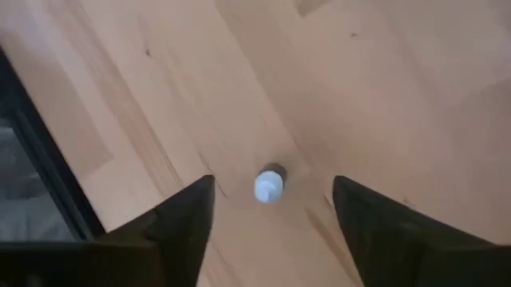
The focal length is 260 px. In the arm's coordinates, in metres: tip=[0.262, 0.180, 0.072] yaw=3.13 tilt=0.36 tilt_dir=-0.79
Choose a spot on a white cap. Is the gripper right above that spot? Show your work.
White cap: pixel (268, 186)
Going straight down, the gripper lands at: (299, 154)
Error right in the image ≈ -0.014 m
Error up in the image ≈ -0.013 m
Image right, in the arm's axes = (cos(yaw), sin(yaw)) = (cos(3.13), sin(3.13)) = (-1.000, 0.012)
Image up, in the arm's axes = (-sin(yaw), cos(yaw)) = (-0.012, -1.000)
Move = error right × image right + error up × image up = -0.014 × (-1.000, 0.012) + (-0.013) × (-0.012, -1.000) = (0.014, 0.013) m
Target = tip + move = (0.262, 0.180) + (0.014, 0.013) = (0.276, 0.193) m
Distance to move = √(0.014² + 0.013²) = 0.019 m
Lined up (within 0.02 m)? 0.019 < 0.02, so yes
